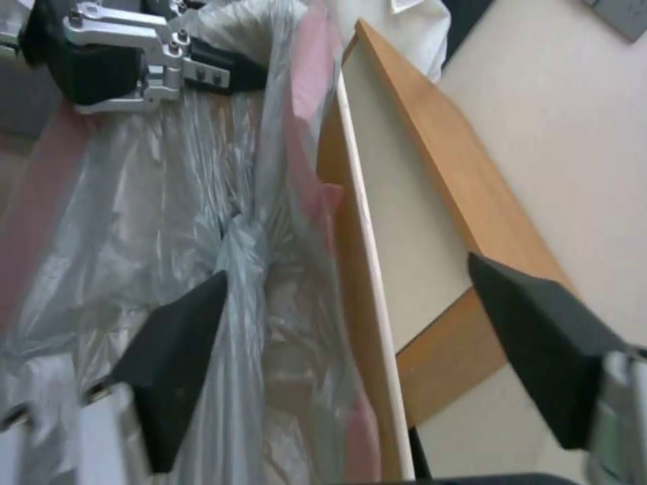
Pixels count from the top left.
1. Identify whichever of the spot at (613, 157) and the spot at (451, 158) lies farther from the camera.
The spot at (613, 157).
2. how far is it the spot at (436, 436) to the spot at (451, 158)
About 48.0 centimeters.
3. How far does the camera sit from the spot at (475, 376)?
About 58.4 centimeters.
